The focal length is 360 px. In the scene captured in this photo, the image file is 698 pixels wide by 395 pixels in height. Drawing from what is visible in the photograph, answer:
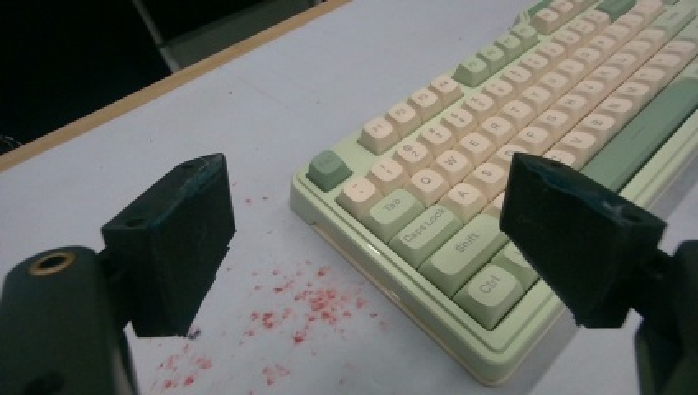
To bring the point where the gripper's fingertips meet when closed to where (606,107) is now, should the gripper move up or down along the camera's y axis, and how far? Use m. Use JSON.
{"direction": "up", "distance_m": 0.044}

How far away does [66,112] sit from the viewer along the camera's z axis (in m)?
1.489

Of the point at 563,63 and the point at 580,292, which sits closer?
the point at 580,292

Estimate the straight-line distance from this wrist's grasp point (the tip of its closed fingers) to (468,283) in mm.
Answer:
67

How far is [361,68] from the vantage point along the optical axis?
34.2 centimetres

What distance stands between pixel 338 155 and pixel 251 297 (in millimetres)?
92

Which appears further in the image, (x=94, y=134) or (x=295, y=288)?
(x=94, y=134)

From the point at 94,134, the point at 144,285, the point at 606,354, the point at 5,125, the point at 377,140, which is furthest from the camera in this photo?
the point at 5,125

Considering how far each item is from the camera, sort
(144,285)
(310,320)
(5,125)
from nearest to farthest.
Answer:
(144,285), (310,320), (5,125)

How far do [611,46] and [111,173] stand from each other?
384 mm

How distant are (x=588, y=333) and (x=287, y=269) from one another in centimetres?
14.3

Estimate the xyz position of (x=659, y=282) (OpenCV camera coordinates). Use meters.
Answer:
(0.056, 0.015, 0.064)

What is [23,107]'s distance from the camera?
4.639ft

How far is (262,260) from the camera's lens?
0.667 feet

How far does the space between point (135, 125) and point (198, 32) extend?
4.653 feet

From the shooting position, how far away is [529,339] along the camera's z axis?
0.131 metres

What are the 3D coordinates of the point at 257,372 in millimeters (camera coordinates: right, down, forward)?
(-41, 78, 159)

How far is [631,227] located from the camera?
0.066m

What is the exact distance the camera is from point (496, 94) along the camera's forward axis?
0.213m

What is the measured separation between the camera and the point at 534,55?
9.16 inches

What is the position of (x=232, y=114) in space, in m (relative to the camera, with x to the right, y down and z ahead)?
(-0.107, -0.077, 0.327)

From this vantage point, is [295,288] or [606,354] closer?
[606,354]

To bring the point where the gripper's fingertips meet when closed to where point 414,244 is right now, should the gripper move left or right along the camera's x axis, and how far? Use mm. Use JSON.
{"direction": "right", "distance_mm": 24}

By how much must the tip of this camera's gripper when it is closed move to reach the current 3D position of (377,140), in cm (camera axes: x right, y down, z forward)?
(1.1, -2.8, 9.3)

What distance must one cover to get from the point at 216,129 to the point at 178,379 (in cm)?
21.3

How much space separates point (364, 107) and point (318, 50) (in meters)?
0.139

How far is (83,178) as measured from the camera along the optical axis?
0.299 meters
